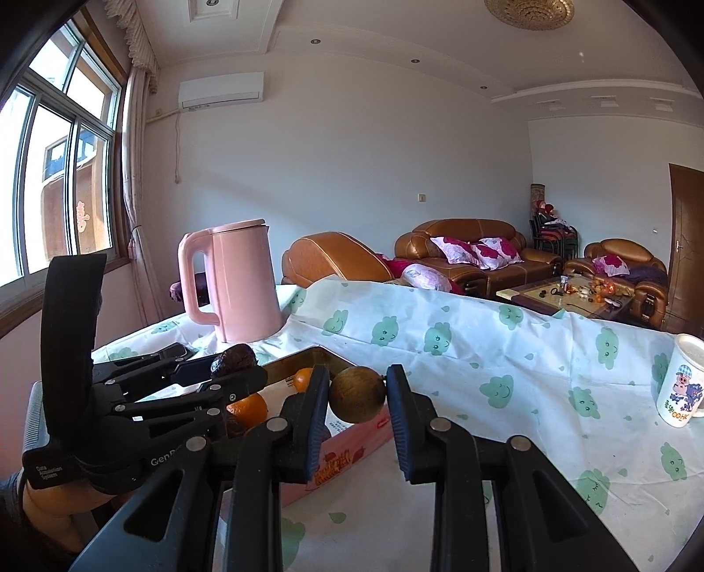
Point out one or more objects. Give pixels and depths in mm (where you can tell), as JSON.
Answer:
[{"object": "round brown fruit", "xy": [357, 394], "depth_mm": 112}, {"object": "white cartoon mug", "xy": [680, 383]}]

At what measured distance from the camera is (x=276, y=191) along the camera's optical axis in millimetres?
2266

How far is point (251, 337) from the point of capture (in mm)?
468

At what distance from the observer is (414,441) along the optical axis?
0.07m

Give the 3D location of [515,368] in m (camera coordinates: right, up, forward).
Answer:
(0.222, -0.090, 0.320)

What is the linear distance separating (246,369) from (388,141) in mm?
3005

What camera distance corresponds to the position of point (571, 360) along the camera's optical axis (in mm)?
295

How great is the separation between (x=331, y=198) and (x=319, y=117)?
0.87 meters

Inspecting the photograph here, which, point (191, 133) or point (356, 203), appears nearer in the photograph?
point (191, 133)

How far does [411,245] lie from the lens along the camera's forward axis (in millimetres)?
2649

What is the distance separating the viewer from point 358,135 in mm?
2401

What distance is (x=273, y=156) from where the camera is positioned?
2148 millimetres

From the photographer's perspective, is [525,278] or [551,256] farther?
[551,256]

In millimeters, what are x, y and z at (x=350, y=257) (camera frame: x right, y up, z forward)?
(-29, 245, 1422)

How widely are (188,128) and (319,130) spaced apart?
128.3cm

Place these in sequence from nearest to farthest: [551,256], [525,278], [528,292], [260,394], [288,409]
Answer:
[288,409] < [260,394] < [528,292] < [525,278] < [551,256]

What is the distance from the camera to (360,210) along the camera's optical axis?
2.63 m

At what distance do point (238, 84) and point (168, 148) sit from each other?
0.85 meters
